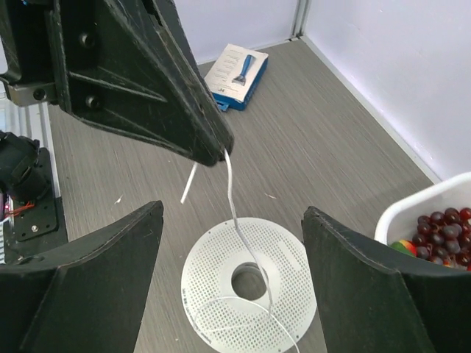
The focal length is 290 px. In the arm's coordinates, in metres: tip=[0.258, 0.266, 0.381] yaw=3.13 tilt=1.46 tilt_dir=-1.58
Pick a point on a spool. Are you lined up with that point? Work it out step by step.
Spool: at (218, 257)
Going straight down, the gripper lands at: (224, 308)
Error right in the image ≈ -0.012 m
Error up in the image ≈ 0.071 m
Image right, in the arm's axes = (cos(yaw), sin(yaw)) = (cos(3.13), sin(3.13)) = (-1.000, 0.012)
Image up, in the arm's axes = (-sin(yaw), cos(yaw)) = (-0.012, -1.000)
Move = error right × image right + error up × image up = -0.012 × (-1.000, 0.012) + 0.071 × (-0.012, -1.000) = (0.011, -0.071) m
Goal = tip + move = (0.258, 0.266) + (0.011, -0.071) = (0.269, 0.195) m
Distance to move = √(0.011² + (-0.071)²) = 0.072 m
Lined up (within 0.02 m)? 0.072 ≥ 0.02, so no
